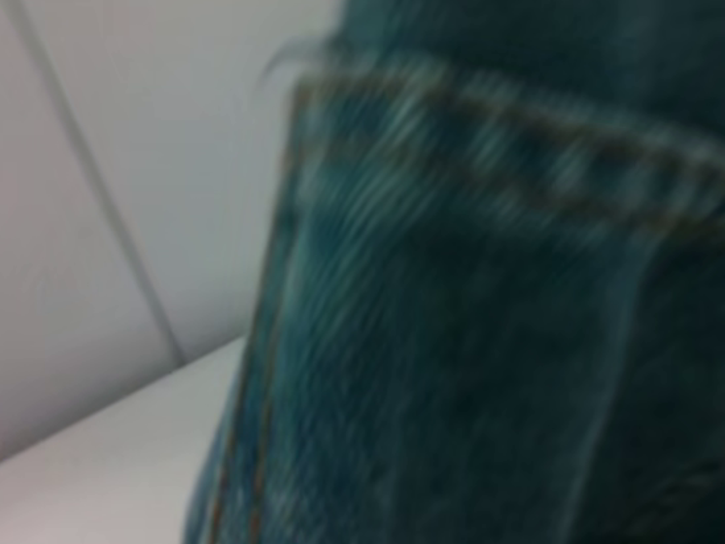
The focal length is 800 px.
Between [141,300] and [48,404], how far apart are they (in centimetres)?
9.9

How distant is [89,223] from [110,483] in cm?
19.2

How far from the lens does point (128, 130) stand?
0.59 meters

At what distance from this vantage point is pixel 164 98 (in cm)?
59.8

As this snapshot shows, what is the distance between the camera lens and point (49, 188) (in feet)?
1.85

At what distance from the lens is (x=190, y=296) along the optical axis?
2.099ft

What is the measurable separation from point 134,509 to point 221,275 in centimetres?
23.6

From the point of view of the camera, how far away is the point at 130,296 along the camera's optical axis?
2.010 ft

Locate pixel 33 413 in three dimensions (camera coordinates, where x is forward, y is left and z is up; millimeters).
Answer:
(593, 237, -103)

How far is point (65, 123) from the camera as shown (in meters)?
0.56

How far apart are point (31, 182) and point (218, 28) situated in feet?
0.58

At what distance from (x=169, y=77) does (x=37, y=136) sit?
10.3 centimetres

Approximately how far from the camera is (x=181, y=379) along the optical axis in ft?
2.05

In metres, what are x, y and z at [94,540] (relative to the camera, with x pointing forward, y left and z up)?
(0.433, 0.141, -0.142)

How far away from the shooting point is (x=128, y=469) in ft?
1.66

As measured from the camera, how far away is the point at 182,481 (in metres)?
0.47

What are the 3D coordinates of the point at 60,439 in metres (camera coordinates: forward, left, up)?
(0.585, 0.216, -0.119)

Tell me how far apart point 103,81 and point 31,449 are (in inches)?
10.47
